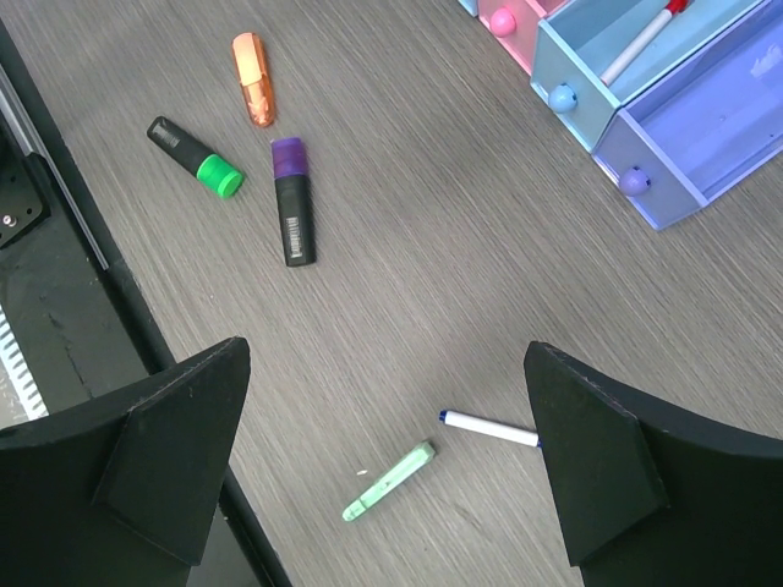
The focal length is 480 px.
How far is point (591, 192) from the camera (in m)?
0.353
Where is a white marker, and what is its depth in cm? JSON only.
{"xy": [453, 418], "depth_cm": 35.0}
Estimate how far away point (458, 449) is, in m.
0.355
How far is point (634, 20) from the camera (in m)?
0.353
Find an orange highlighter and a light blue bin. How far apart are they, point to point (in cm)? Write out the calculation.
Orange highlighter: at (248, 48), depth ≈ 41.1 cm
Light blue bin: at (582, 37), depth ≈ 34.6 cm
Difference in the image plane ≈ 26.4 cm
Depth difference = 41.1 - 34.6 = 6.5 cm
Straight-line distance = sqrt(difference in the image plane^2 + depth difference^2) = sqrt(26.4^2 + 6.5^2) = 27.2 cm
